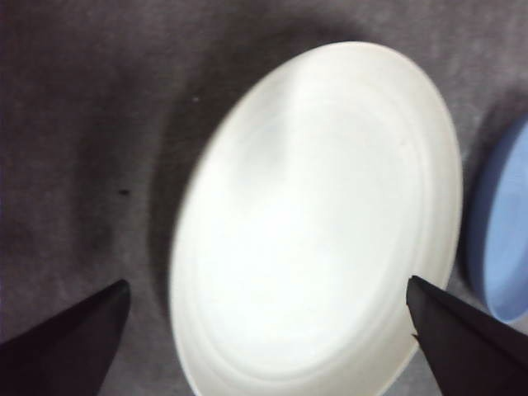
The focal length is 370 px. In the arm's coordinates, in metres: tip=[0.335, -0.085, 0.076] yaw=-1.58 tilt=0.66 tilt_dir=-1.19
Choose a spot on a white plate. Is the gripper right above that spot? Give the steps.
White plate: pixel (323, 195)
Where the gripper would land: (202, 254)
Gap right in the image ≈ 0.076 m
Gap up in the image ≈ 0.021 m
Image right, in the arm's axes = (cos(yaw), sin(yaw)) = (cos(-1.58), sin(-1.58)) = (-0.009, -1.000)
Image up, in the arm's axes = (-sin(yaw), cos(yaw)) = (1.000, -0.009)
Move = gap right · image right + gap up · image up = 0.076 · (-0.009, -1.000) + 0.021 · (1.000, -0.009) = (0.020, -0.076) m
New position = tip + move = (0.335, -0.085) + (0.020, -0.076) = (0.355, -0.161) m
Distance to move = √(0.020² + (-0.076)²) = 0.079 m
Lined up (within 0.02 m)? 0.079 ≥ 0.02, so no
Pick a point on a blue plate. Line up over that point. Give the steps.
Blue plate: pixel (497, 238)
Where the gripper would land: (202, 254)
Gap right in the image ≈ 0.295 m
Gap up in the image ≈ -0.035 m (measured in the arm's xy plane; from this camera angle, the point appears above the landing spot)
Image right, in the arm's axes = (cos(yaw), sin(yaw)) = (cos(-1.58), sin(-1.58)) = (-0.009, -1.000)
Image up, in the arm's axes = (-sin(yaw), cos(yaw)) = (1.000, -0.009)
Move = gap right · image right + gap up · image up = 0.295 · (-0.009, -1.000) + (-0.035) · (1.000, -0.009) = (-0.038, -0.295) m
New position = tip + move = (0.335, -0.085) + (-0.038, -0.295) = (0.297, -0.380) m
Distance to move = √((-0.038)² + (-0.295)²) = 0.297 m
Already lined up (within 0.02 m)? 0.297 ≥ 0.02, so no
